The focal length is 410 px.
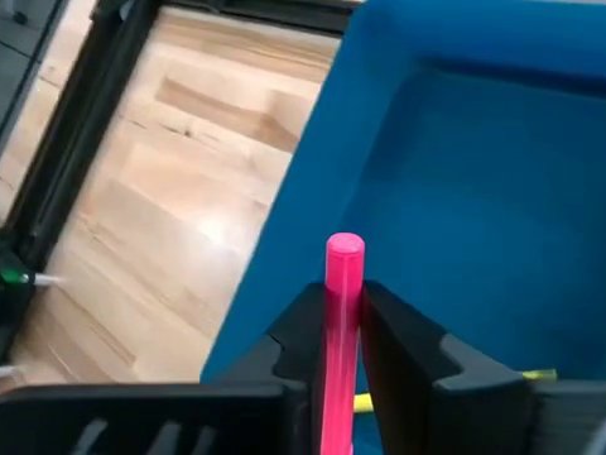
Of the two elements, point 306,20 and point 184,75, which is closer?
point 306,20

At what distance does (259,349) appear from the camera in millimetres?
69

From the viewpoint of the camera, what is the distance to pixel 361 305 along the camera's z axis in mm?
101

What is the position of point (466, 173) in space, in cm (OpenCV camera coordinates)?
(9.9, -3.2, 24.6)

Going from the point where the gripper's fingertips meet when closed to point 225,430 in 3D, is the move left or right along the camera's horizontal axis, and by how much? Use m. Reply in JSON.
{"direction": "left", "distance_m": 0.019}

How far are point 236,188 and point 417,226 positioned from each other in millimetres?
148

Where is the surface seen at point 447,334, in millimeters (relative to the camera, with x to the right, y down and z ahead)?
(27, 20, 75)

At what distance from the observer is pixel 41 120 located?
497 millimetres

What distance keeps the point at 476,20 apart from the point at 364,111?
0.260ft

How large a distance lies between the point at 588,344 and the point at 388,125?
0.558 feet

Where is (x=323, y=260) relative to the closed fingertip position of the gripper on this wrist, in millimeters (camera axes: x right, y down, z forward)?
(3, 4, 174)

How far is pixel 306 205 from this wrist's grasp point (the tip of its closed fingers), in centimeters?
14.3

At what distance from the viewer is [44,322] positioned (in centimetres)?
41.9

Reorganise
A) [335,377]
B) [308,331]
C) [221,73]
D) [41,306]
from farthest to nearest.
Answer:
[41,306], [221,73], [335,377], [308,331]

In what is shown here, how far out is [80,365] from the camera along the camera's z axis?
1.254ft

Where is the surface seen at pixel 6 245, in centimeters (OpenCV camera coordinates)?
(-31.4, 1.9, 43.4)

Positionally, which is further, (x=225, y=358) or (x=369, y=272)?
(x=369, y=272)

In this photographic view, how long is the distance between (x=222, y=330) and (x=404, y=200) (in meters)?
0.136

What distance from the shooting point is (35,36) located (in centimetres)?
245.4

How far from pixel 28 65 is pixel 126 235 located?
2735mm

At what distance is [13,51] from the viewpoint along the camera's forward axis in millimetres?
2578

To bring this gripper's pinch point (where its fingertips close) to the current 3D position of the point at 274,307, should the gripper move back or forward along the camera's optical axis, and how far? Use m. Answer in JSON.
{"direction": "forward", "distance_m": 0.148}

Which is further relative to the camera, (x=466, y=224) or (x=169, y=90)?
(x=169, y=90)

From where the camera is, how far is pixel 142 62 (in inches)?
16.87

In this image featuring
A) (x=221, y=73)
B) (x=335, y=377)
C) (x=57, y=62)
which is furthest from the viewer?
(x=57, y=62)

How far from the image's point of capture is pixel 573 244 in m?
0.213

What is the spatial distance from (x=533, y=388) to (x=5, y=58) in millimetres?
3373
